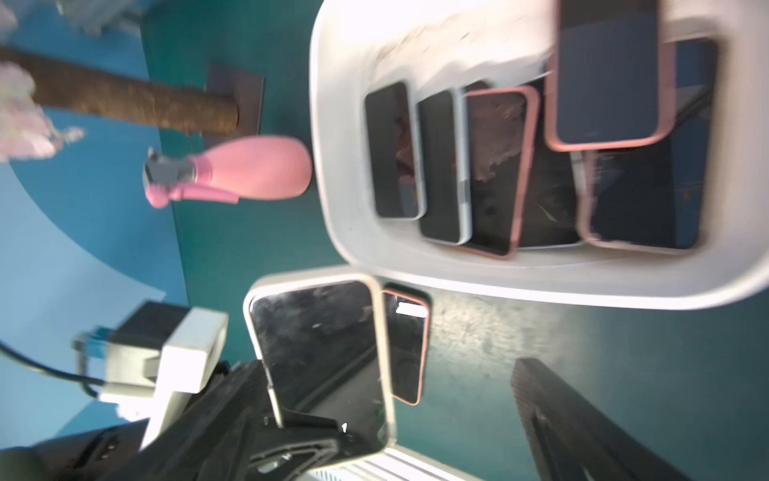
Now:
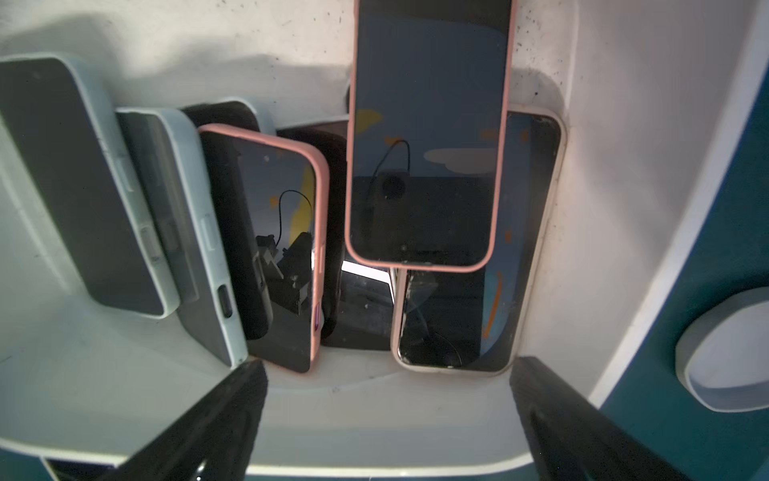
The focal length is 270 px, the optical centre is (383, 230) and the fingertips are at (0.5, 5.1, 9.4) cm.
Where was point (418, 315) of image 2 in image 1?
[607, 197]
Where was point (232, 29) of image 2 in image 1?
[472, 52]
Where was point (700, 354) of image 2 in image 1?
out of view
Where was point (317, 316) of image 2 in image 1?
[521, 200]
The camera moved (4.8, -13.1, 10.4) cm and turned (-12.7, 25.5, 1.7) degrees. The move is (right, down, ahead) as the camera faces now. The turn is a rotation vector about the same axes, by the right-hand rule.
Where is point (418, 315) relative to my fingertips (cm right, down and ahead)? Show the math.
Same point in image 1: (607, 197)
Lens distortion: small
Corrected for the turn = (607, 197) rotated by (12.7, -25.5, -1.7) degrees = (455, 143)
Parallax in y = 143 - 315 = -172 px
Pixels from centre = 143 - 230 = -87 px
Depth = (focal length · move down - pixels from centre · move ahead) / parallax = (270 · (-13.1) - (-87) · 10.4) / (-172) = (-3537 - (-904.8)) / (-172) = -2632.2 / (-172) = 15.3 cm
Right of the camera ≈ 2.0 cm
Down from the camera ≈ 4.5 cm
Offset = (right, down, depth) - fingertips = (2.0, 4.5, 15.3) - (0.5, 5.1, 9.4) = (1.5, -0.6, 5.9) cm
Between the fingers? no
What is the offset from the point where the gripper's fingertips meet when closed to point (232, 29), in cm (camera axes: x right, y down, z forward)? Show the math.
Same point in image 1: (472, 52)
Lens distortion: small
Corrected for the turn = (472, 52) rotated by (12.7, -25.5, -1.7) degrees = (346, -40)
Parallax in x = 346 - 232 = 114 px
Pixels from centre = 346 - 383 = -37 px
Depth = (focal length · move right - pixels from centre · move ahead) / parallax = (270 · 4.8 - (-37) · 10.4) / 114 = (1296 - (-384.8)) / 114 = 1680.8 / 114 = 14.7 cm
Right of the camera ≈ -8.3 cm
Down from the camera ≈ -10.2 cm
Offset = (right, down, depth) - fingertips = (-8.3, -10.2, 14.7) - (0.5, 5.1, 9.4) = (-8.8, -15.3, 5.3) cm
Between the fingers? no
